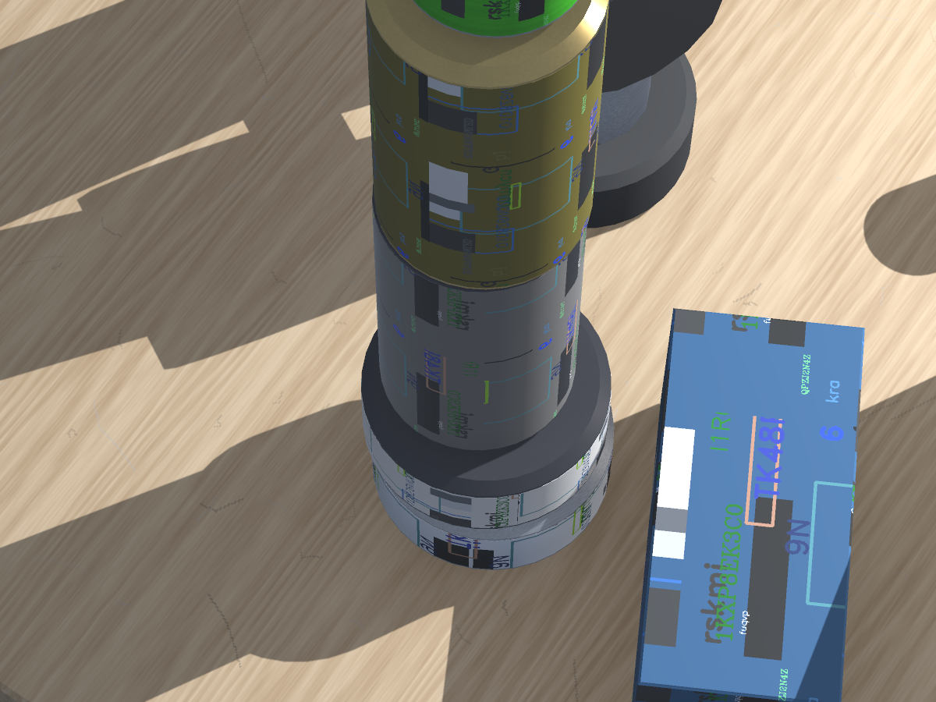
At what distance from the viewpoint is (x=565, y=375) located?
40.27 inches

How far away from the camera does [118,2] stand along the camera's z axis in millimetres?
1203

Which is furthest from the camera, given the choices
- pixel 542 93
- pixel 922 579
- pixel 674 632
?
pixel 922 579

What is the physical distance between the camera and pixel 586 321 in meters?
1.065

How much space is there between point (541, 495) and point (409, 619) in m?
0.076

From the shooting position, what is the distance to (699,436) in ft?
3.405

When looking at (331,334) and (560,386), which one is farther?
(331,334)

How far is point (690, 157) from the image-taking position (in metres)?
1.173

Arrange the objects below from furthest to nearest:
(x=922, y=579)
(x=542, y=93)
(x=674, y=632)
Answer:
(x=922, y=579) > (x=674, y=632) > (x=542, y=93)

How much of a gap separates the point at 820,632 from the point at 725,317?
11.7 cm

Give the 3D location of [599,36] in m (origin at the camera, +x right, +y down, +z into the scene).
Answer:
(0.035, -0.085, 0.837)

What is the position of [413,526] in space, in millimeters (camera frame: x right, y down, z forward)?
(-19, 61, 1083)

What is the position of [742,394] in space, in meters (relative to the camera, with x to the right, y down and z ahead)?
(0.092, 0.015, 1.045)

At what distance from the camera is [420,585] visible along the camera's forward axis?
1.094 meters

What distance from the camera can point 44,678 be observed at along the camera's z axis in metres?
1.077

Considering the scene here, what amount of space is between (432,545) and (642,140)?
0.171m

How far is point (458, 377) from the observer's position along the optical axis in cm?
98.8

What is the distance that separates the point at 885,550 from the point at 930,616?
0.029 meters

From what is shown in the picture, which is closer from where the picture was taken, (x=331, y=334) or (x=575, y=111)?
(x=575, y=111)

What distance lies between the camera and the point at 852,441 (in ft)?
3.404

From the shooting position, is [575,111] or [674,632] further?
[674,632]

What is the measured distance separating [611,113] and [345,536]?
179 millimetres

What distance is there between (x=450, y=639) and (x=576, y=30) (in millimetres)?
319
